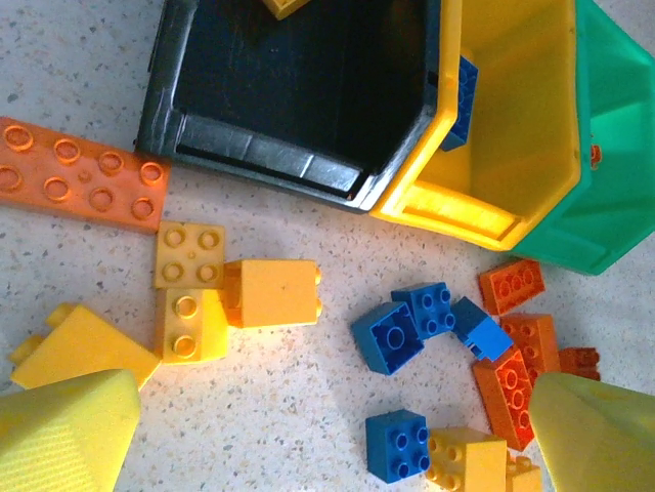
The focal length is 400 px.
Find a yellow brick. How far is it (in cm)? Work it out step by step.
Location: (191, 335)
Edges: (191, 289), (191, 362)
Size in the image = 362 - 289 = 73 px
Actual size ~ 3.0 cm
Distance = focal length * actual size / size in the image = 400 * 3.0 / 73 = 16.4 cm
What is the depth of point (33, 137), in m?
0.15
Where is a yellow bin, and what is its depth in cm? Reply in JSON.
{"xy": [485, 192], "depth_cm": 29.2}
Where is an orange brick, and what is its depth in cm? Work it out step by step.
Location: (55, 173)
Edges: (69, 216), (86, 140)
Size in the image = sqrt((86 - 69)**2 + (216 - 140)**2) = 78 px
Actual size ~ 3.2 cm
Distance = focal length * actual size / size in the image = 400 * 3.2 / 78 = 16.4 cm
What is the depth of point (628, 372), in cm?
40.9
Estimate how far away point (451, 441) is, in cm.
24.8
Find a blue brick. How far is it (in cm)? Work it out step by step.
Location: (396, 435)
Edges: (366, 448), (425, 445)
Size in the image = sqrt((425 - 366)**2 + (448 - 445)**2) = 59 px
Actual size ~ 3.5 cm
Distance = focal length * actual size / size in the image = 400 * 3.5 / 59 = 23.7 cm
